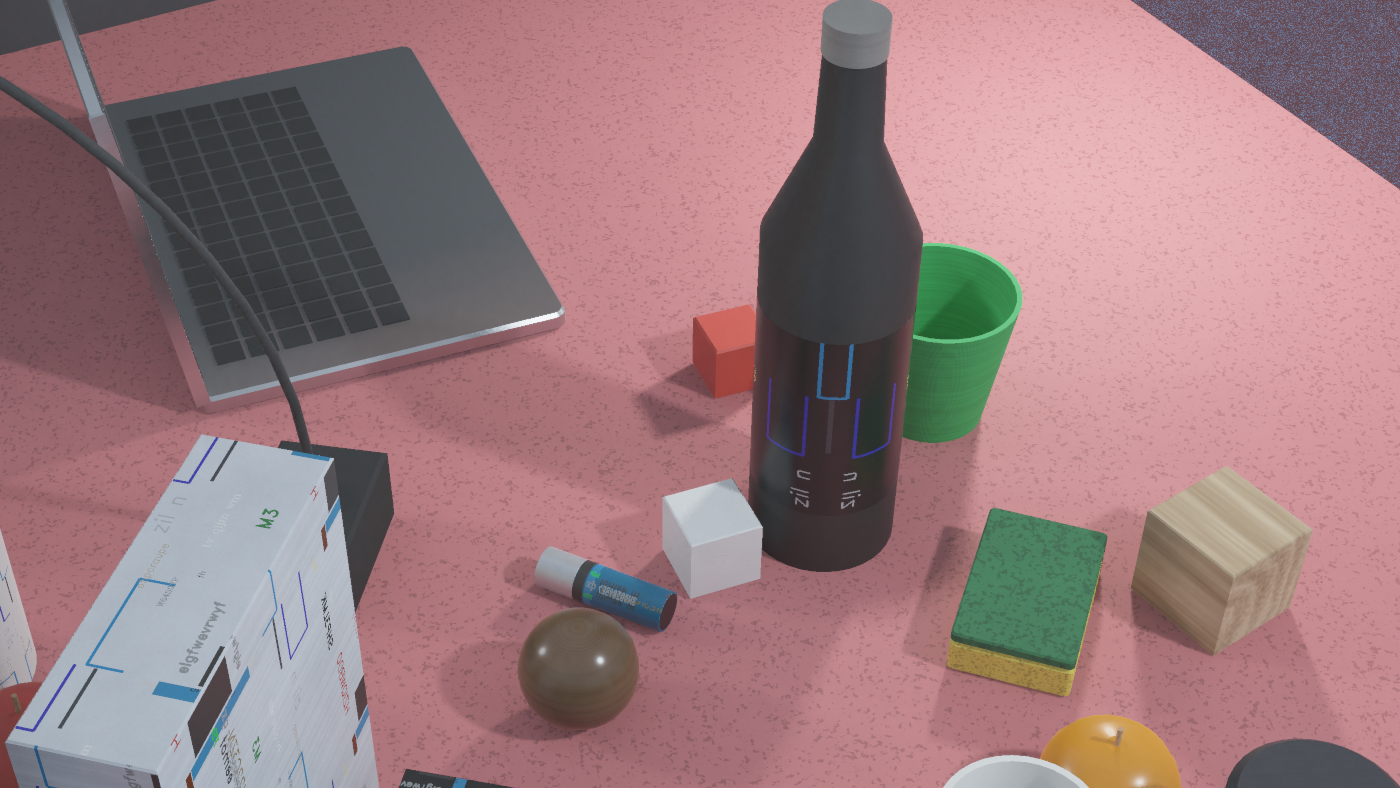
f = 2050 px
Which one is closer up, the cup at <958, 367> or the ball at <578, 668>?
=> Looks like the ball.
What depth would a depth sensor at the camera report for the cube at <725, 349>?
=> Estimated at 1125 mm.
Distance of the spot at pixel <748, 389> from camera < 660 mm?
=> no
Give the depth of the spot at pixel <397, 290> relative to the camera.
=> 1196 mm from the camera.
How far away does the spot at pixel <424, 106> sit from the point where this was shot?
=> 1344 mm from the camera.
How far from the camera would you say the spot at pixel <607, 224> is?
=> Looks like 1269 mm.
